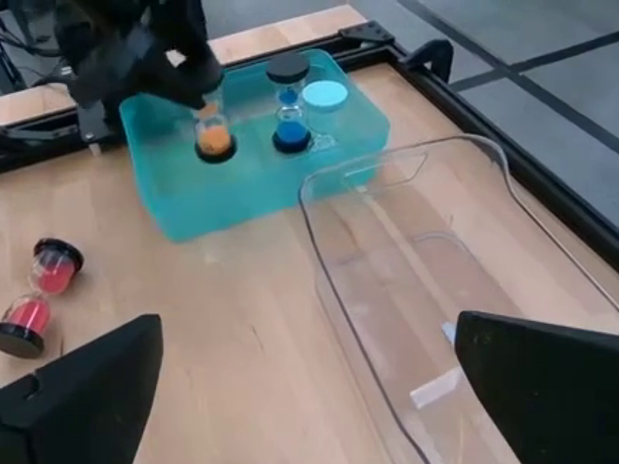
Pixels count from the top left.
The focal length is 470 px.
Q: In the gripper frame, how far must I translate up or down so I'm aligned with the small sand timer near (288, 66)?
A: 69 millimeters up.
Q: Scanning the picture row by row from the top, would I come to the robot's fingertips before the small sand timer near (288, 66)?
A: No.
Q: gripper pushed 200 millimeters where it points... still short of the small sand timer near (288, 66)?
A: Yes.
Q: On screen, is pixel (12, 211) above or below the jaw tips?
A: Above.
